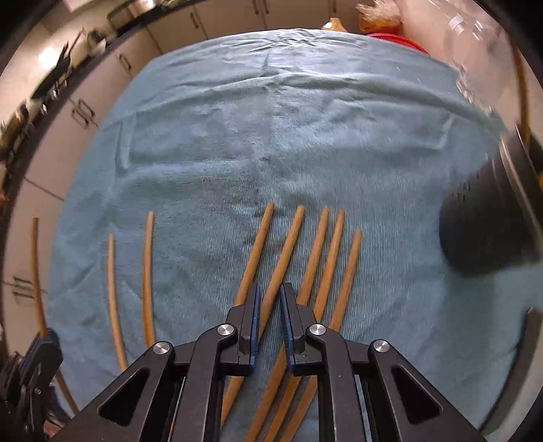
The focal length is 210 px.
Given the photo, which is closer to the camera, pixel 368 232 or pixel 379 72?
pixel 368 232

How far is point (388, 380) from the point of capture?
0.05 m

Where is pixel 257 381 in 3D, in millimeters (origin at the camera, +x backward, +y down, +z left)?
(-113, 96, 6)

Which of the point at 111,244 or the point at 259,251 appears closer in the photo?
the point at 259,251

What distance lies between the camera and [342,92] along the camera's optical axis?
16.6cm

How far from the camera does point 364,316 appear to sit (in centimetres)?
11.6

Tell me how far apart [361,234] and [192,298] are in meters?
0.12

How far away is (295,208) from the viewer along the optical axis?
14.0 centimetres

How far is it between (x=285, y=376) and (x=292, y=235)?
0.09 m

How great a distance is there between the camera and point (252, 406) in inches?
4.24

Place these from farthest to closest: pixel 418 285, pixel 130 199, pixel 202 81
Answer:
1. pixel 202 81
2. pixel 130 199
3. pixel 418 285

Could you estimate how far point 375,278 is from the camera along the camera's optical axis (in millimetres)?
121

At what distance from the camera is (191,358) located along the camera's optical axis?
6.1cm

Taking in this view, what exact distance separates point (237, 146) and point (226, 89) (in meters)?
0.10

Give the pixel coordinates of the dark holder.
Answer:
(489, 231)

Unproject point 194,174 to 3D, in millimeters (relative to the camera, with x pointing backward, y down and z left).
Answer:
(-161, -50, 61)

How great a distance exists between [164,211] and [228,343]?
126mm

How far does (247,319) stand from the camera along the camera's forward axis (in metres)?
0.09
